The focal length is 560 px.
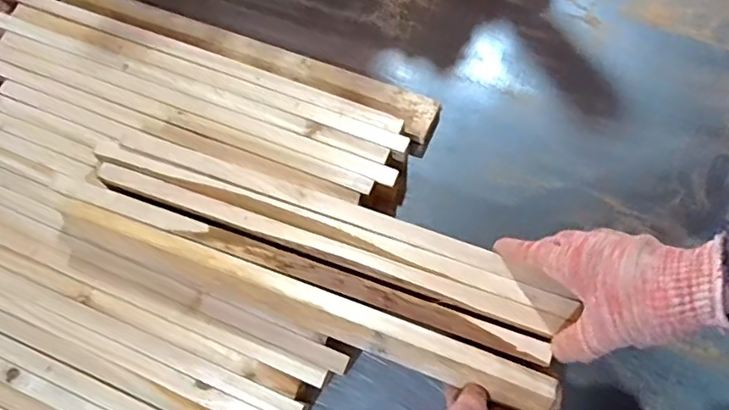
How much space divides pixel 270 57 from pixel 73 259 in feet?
1.014

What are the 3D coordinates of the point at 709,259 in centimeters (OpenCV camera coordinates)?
(24.0, 3.8, 39.6)

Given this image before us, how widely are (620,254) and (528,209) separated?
18.7 centimetres

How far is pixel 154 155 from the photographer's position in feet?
1.755

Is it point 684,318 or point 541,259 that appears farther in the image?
point 541,259

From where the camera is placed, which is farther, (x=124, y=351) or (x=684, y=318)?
(x=124, y=351)

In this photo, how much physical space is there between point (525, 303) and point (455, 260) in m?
0.068

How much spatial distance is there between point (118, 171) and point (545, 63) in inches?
18.99

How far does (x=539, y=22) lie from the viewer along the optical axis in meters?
0.665

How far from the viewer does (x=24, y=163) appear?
1.953ft

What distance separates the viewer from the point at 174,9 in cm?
68.4

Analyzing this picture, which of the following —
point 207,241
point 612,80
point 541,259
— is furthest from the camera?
point 612,80

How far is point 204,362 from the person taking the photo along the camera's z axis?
20.65 inches

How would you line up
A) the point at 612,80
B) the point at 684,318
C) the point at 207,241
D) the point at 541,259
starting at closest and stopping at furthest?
the point at 684,318
the point at 541,259
the point at 207,241
the point at 612,80

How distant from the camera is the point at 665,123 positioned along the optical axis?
0.616m

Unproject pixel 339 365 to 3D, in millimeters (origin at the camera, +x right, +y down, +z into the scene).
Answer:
(-23, 149, 522)

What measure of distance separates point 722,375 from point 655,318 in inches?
8.22

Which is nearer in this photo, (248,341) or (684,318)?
(684,318)

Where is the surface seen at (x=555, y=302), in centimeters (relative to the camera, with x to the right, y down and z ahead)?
(16.2, 8.3, 47.8)

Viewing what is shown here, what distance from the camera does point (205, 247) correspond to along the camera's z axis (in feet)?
1.669

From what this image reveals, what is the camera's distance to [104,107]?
2.006 ft

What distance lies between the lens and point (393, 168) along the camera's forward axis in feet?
1.889

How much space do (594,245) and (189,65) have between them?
0.457 meters
